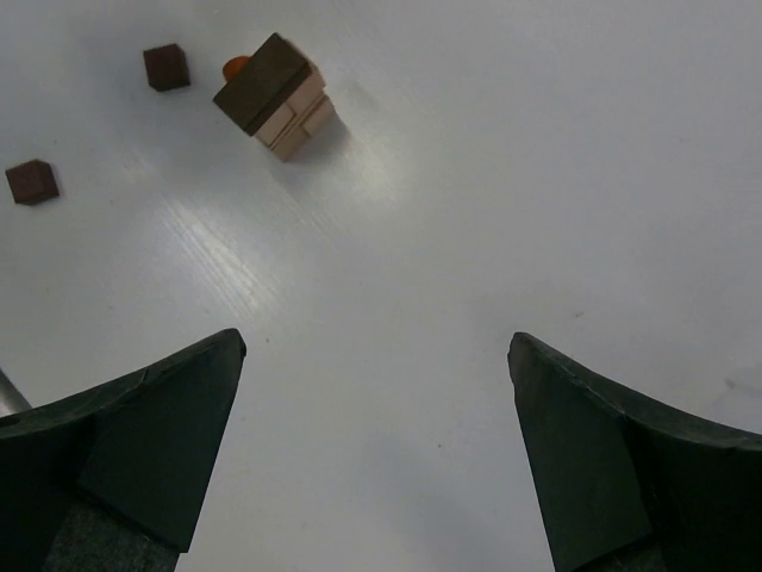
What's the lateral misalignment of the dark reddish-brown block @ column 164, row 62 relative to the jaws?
Approximately 7.1 inches to the left.
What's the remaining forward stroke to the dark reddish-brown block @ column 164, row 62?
11.7 inches or so.
